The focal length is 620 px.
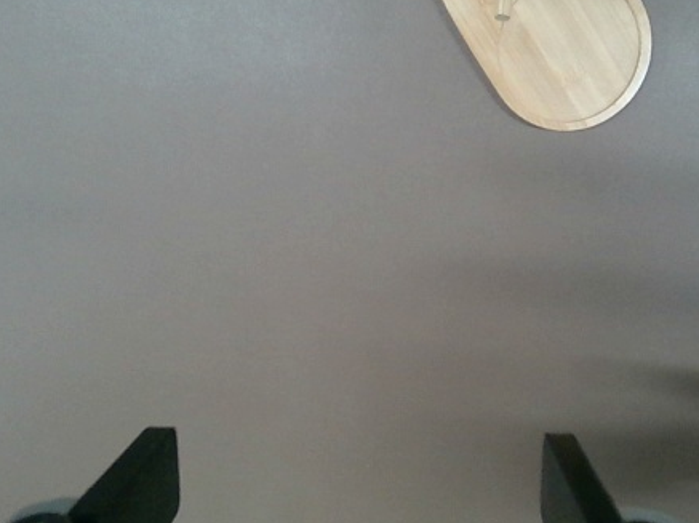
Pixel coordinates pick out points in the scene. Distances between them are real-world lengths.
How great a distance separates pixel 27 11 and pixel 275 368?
38.4cm

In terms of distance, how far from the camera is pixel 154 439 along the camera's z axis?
149 mm

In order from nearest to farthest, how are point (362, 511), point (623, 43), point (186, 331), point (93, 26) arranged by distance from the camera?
point (623, 43) < point (93, 26) < point (186, 331) < point (362, 511)

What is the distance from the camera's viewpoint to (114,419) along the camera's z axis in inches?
25.39

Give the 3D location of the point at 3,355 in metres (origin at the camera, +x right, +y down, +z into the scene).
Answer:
(-0.336, 0.091, 0.636)

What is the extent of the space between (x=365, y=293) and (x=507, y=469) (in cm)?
23.4

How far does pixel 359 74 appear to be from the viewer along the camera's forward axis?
528 millimetres

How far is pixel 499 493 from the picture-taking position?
63.0cm

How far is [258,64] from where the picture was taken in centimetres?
53.4

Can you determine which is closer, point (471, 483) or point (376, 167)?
point (376, 167)

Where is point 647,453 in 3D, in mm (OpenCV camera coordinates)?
(297, 192, 604)

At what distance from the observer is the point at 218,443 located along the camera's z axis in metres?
0.643

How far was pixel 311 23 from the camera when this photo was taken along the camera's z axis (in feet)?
1.706

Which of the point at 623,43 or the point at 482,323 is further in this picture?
the point at 482,323

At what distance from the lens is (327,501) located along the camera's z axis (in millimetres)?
651

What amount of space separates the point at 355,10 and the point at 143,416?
440 mm

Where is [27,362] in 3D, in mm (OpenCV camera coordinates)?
(-313, 98, 635)

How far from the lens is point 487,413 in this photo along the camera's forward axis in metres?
0.607

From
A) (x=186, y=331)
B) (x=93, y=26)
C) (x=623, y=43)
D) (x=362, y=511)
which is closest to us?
(x=623, y=43)

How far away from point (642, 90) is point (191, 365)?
19.19 inches

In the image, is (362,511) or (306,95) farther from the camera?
(362,511)

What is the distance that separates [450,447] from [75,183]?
434mm

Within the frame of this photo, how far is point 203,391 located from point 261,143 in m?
0.251
